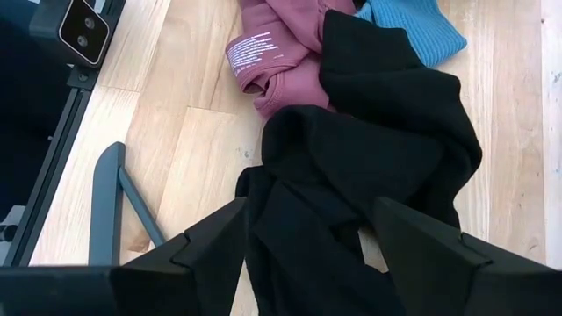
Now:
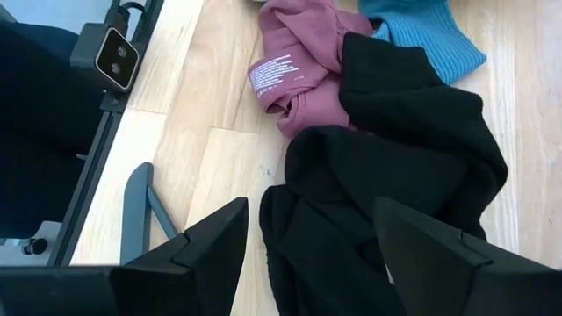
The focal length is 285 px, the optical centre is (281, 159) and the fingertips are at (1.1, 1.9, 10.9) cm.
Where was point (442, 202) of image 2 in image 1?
[418, 185]
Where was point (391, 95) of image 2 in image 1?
[371, 76]
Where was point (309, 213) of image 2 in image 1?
[286, 195]
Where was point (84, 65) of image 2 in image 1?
[46, 35]
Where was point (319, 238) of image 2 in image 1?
[295, 220]
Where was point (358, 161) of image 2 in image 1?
[336, 142]
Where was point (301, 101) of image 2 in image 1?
[280, 80]
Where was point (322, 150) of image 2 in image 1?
[300, 131]
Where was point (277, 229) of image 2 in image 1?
[252, 211]
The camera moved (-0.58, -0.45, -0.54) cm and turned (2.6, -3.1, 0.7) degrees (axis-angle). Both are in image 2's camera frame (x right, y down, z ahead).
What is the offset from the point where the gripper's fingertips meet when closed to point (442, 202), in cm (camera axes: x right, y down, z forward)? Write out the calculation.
Match in image 1: (418, 185)
Lens distortion: small
With the camera's turn undone = (418, 185) rotated by (-2.6, 3.1, -0.7) degrees = (439, 197)
Parallax in y = 197 − 202 = -5 px, too small to triangulate
Depth by eye ≈ 20.1 cm
Right of the camera = (x − centre x) × depth ÷ focal length = (442 − 281) × 20.1 ÷ 285 = 11.4 cm
Down from the camera = (y − centre y) × depth ÷ focal length = (202 − 159) × 20.1 ÷ 285 = 3.0 cm
From the fingertips = (right, down, depth) − fingertips = (11.4, 3.0, 20.1) − (1.1, 1.9, 10.9) = (10.3, 1.1, 9.2) cm
If I closed now, would that point be between the fingertips? no
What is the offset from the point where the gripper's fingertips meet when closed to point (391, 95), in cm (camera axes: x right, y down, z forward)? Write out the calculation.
Match in image 1: (371, 76)
Lens distortion: small
With the camera's turn undone = (371, 76) rotated by (-2.6, 3.1, -0.7) degrees = (386, 87)
Parallax in y = 87 − 95 = -8 px, too small to triangulate
Depth by eye ≈ 21.6 cm
Right of the camera = (x − centre x) × depth ÷ focal length = (391 − 281) × 21.6 ÷ 285 = 8.3 cm
Down from the camera = (y − centre y) × depth ÷ focal length = (95 − 159) × 21.6 ÷ 285 = -4.9 cm
From the fingertips = (right, down, depth) − fingertips = (8.3, -4.9, 21.6) − (1.1, 1.9, 10.9) = (7.2, -6.8, 10.7) cm
If I closed now, would that point be between the fingertips? no
